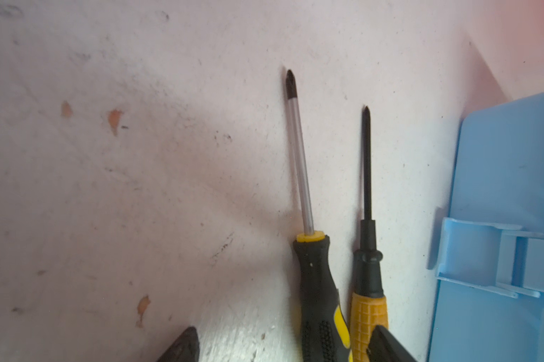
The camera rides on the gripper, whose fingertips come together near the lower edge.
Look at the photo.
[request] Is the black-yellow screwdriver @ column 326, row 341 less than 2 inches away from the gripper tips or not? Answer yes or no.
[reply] Yes
